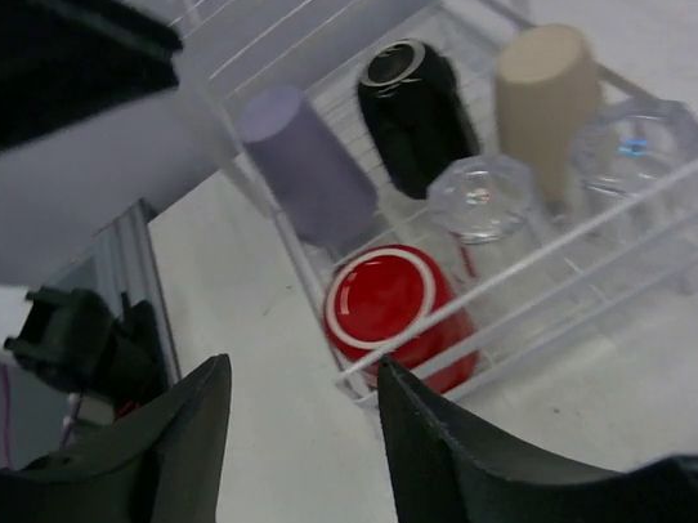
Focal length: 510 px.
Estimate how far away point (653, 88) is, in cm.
43.5
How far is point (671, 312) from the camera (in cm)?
34.8
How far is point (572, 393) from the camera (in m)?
0.355
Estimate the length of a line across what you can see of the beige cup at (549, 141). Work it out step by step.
True size ≈ 12.5 cm
Opposite edges: (549, 25), (549, 205)
Size in the image = 205 − 25 = 180 px
